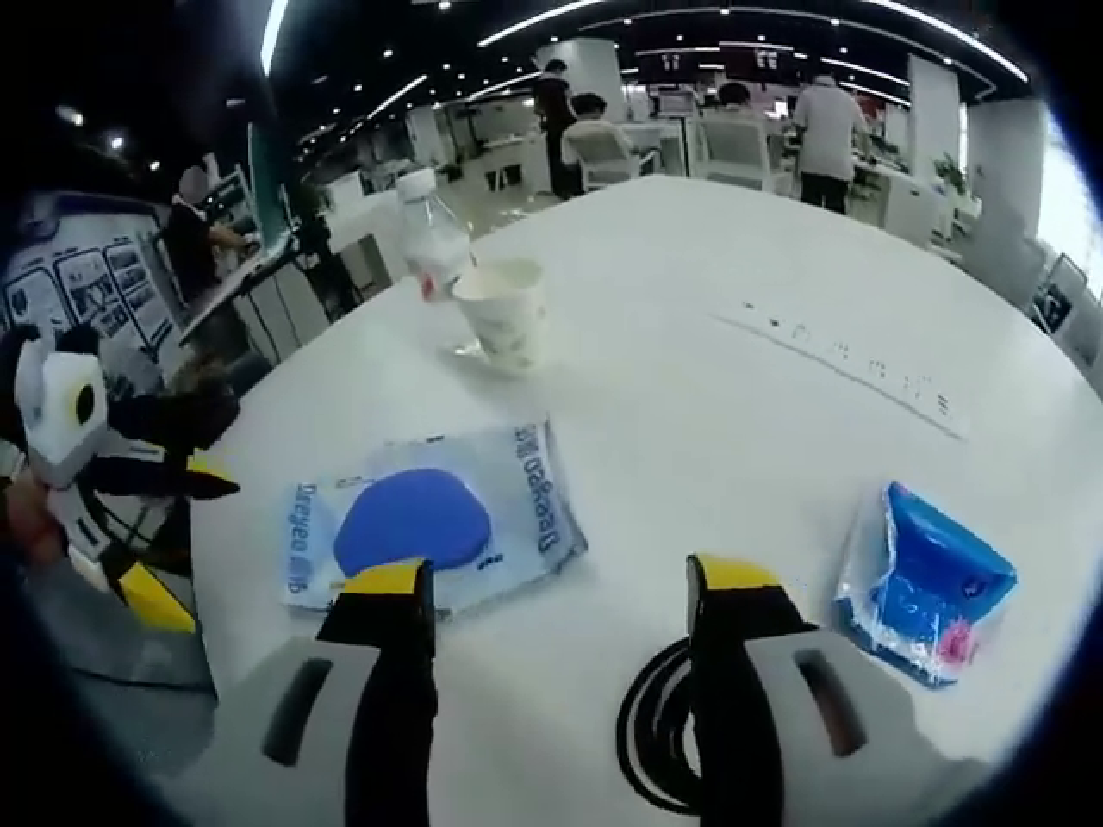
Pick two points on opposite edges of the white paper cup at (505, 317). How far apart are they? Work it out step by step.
True size ≈ 5.8 cm
Edge pixels: (468, 321), (545, 313)
Size in pixels = sqrt((545 - 468)^2 + (321 - 313)^2) = 77 px
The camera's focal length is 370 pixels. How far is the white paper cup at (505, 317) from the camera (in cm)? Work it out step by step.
Depth = focal length * true size / size in pixels = 370 * 5.8 / 77 = 27.9 cm
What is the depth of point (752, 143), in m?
1.425
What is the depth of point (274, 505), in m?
0.245
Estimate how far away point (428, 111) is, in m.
3.682
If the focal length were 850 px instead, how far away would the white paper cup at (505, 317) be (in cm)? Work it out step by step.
Depth = focal length * true size / size in pixels = 850 * 5.8 / 77 = 64.0 cm
